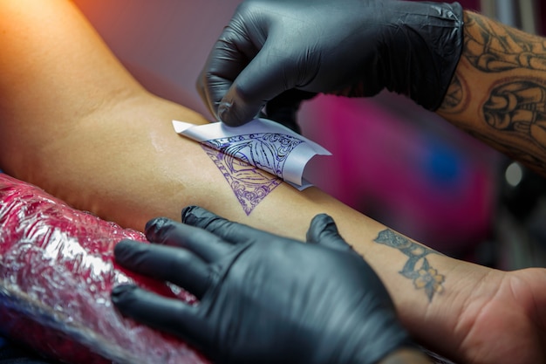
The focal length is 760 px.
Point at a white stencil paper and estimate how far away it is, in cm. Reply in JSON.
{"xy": [258, 147], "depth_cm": 54.0}
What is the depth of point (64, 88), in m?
0.556
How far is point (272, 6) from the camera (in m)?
0.576
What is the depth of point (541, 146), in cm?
60.4
